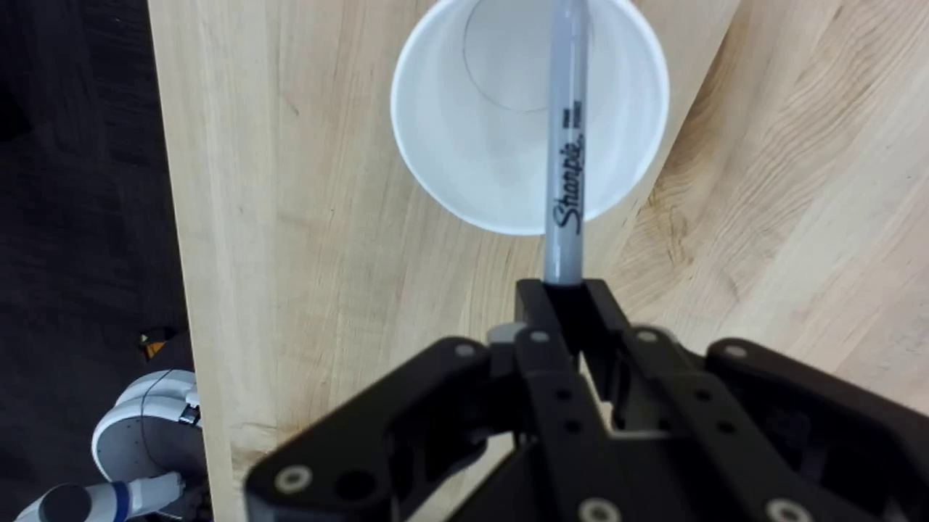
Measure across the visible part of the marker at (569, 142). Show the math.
Physical size ≈ 1.1 cm
Edge pixels: (548, 142), (585, 143)
Apparent size = √((585 − 548)² + (143 − 142)²) = 37 px
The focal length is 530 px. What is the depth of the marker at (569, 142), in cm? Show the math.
Distance = focal length × physical size / apparent size = 530 × 1.1 / 37 = 15.8 cm
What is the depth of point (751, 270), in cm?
32.3
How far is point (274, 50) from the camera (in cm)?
27.7
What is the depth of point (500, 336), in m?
0.140
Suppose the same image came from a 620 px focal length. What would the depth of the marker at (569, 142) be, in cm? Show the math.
Distance = focal length × physical size / apparent size = 620 × 1.1 / 37 = 18.4 cm
